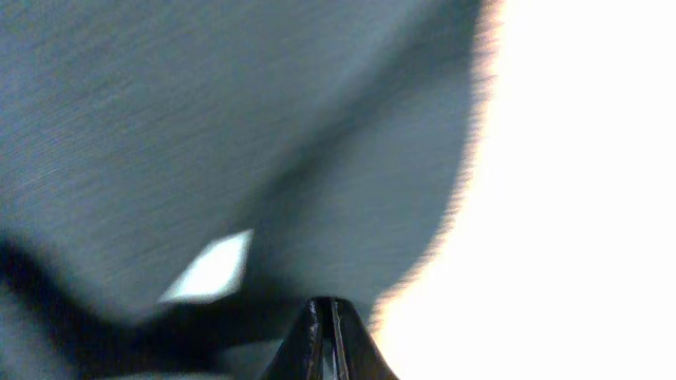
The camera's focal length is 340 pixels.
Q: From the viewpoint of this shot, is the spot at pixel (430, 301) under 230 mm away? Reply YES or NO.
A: YES.
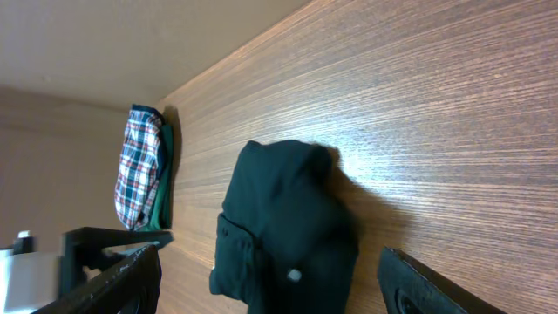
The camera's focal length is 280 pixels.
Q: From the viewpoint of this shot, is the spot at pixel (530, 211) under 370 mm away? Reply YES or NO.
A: YES.
